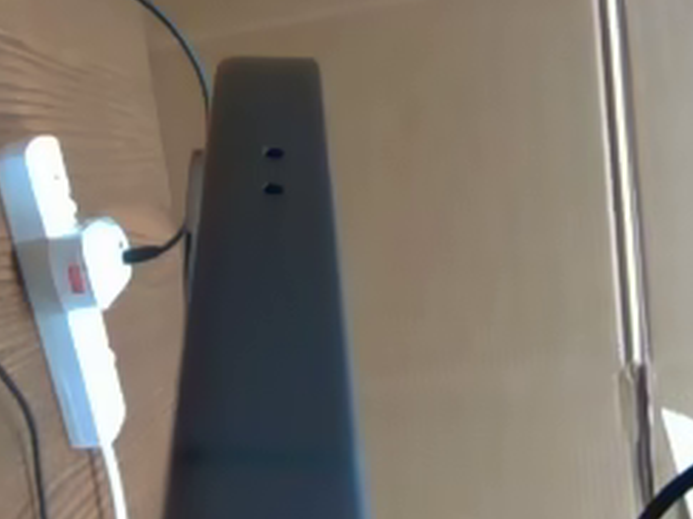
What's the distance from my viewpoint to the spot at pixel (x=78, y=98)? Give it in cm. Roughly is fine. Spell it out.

Seventy-two centimetres

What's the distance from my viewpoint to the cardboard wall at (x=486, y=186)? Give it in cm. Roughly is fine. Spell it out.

Ninety-five centimetres

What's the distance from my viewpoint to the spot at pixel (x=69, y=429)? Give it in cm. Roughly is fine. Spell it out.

Sixty centimetres

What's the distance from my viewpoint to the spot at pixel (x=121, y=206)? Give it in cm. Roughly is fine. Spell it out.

Seventy-nine centimetres

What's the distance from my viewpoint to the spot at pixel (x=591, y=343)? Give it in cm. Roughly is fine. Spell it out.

Ninety-six centimetres

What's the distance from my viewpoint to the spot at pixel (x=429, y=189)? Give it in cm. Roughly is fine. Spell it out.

Ninety-five centimetres

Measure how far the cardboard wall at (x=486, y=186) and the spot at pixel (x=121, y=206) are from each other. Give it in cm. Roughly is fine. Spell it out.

Thirty-six centimetres

